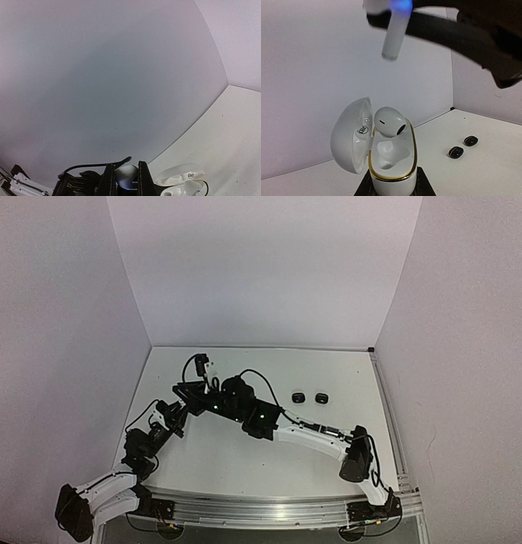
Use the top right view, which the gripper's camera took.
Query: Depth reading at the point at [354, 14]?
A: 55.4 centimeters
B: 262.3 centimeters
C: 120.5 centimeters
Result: A
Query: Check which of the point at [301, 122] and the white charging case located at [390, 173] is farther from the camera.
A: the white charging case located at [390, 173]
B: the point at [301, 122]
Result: B
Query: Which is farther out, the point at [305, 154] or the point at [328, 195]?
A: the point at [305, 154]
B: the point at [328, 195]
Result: A
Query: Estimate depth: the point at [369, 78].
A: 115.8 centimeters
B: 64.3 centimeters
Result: B
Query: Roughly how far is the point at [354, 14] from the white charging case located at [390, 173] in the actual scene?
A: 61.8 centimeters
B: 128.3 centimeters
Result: A
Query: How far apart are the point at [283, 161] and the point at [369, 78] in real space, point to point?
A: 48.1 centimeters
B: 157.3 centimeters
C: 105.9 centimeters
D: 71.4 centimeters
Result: A
